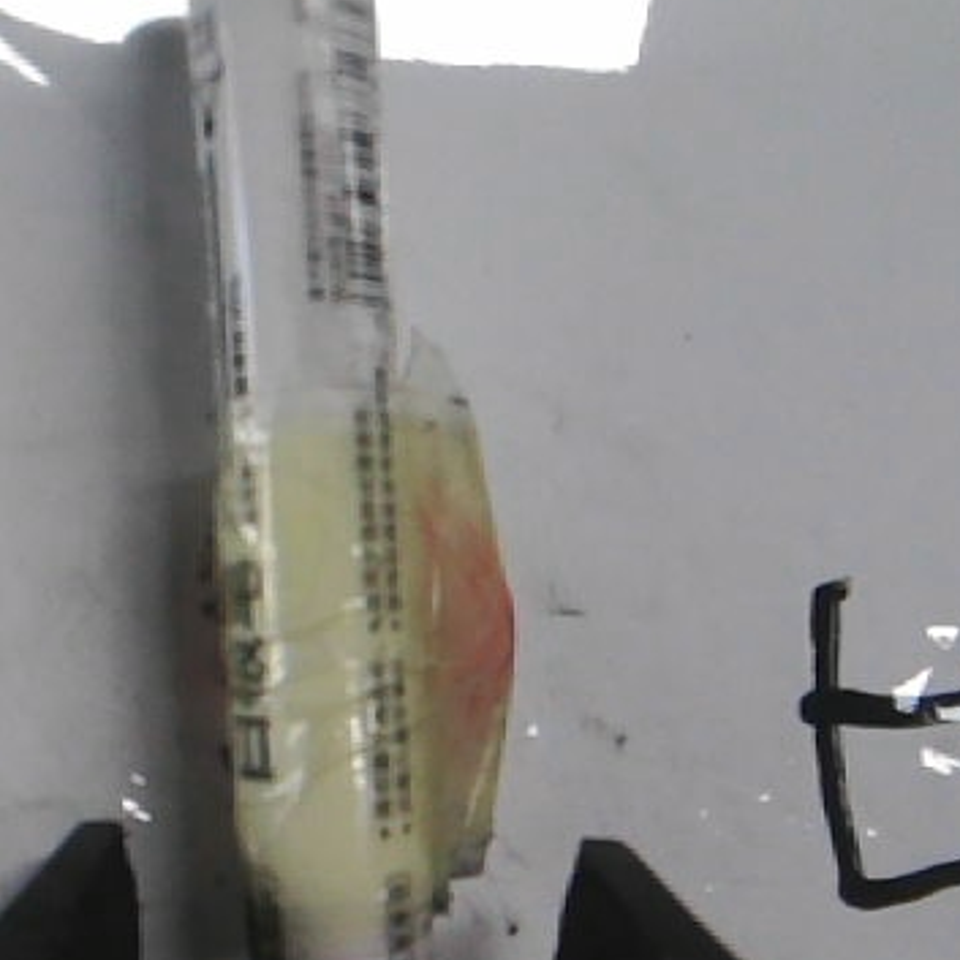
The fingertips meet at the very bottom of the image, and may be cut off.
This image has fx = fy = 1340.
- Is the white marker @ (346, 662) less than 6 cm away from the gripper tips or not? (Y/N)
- Y
